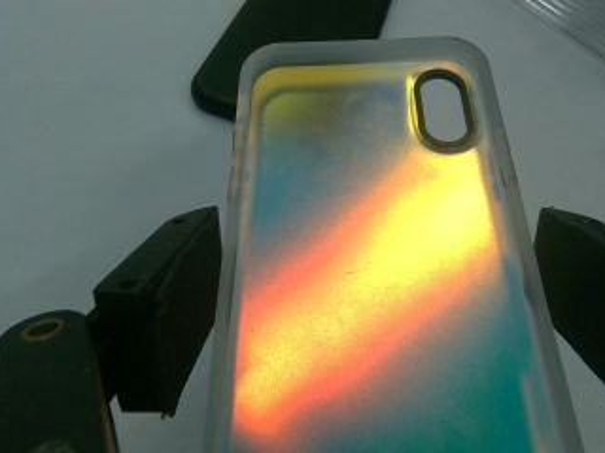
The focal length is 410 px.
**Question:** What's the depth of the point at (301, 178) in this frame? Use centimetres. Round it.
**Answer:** 9 centimetres

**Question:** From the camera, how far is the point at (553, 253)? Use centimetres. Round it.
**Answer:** 9 centimetres

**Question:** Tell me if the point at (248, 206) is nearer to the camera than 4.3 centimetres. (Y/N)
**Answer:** N

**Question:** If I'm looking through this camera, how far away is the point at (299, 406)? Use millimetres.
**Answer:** 76 millimetres

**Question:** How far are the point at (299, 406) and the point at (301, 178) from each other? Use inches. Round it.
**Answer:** 2 inches

